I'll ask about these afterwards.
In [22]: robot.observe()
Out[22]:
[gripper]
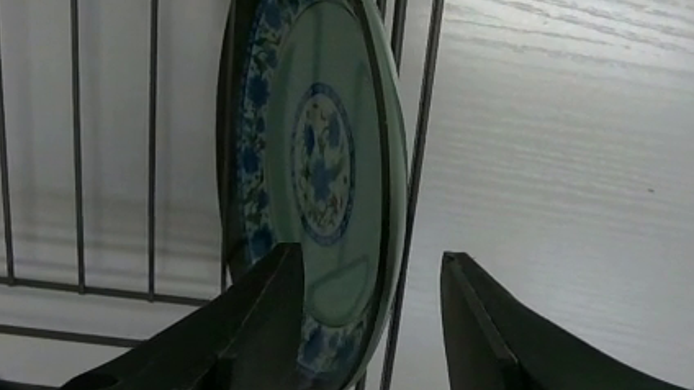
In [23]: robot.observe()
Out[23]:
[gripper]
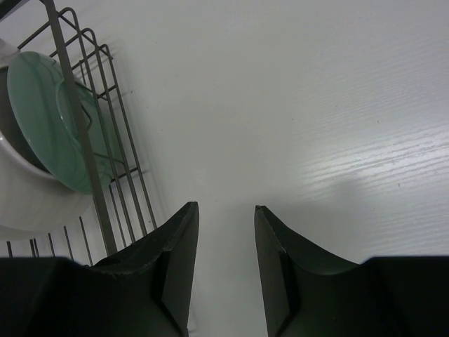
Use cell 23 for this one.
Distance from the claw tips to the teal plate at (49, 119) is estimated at 18.7 centimeters.
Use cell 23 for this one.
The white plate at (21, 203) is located 19.1 centimeters from the end effector's fingertips.
